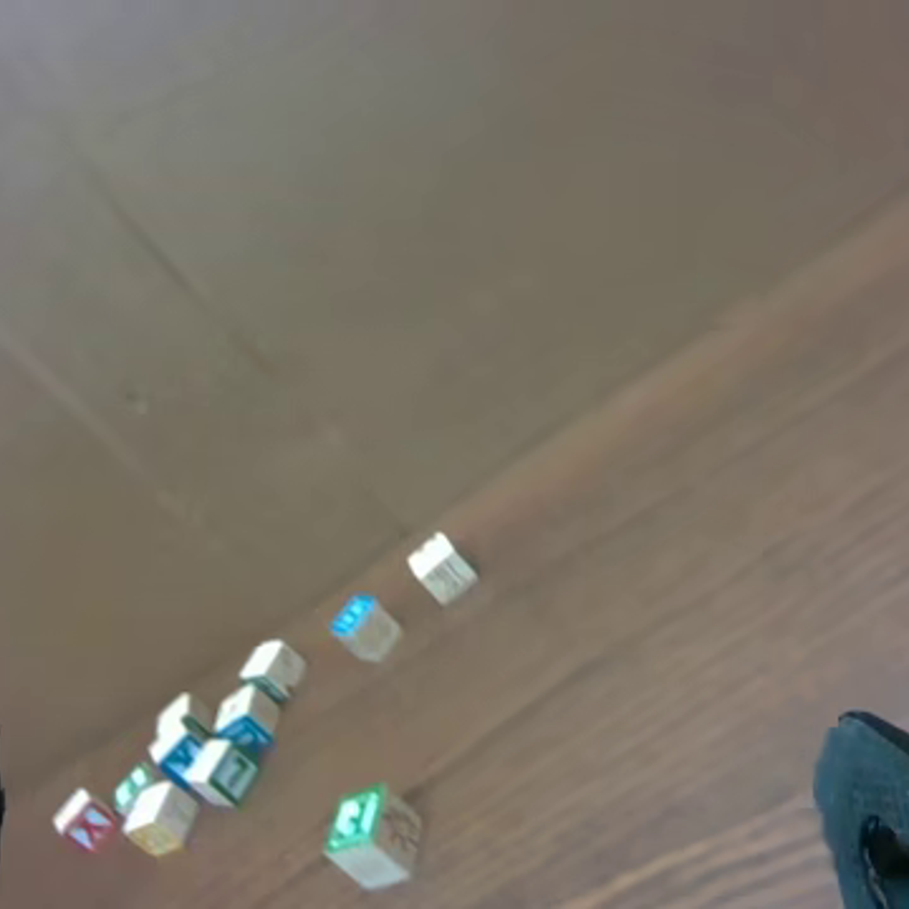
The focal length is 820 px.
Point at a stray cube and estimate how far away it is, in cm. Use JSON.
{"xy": [438, 564], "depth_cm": 52.6}
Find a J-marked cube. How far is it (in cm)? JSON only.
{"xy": [364, 627], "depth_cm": 53.4}
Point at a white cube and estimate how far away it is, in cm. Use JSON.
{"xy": [273, 670], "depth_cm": 58.1}
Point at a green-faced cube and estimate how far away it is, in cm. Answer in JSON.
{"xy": [223, 771], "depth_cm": 51.8}
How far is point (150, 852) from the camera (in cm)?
53.7
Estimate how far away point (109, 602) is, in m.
0.71
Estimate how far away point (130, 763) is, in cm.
69.1
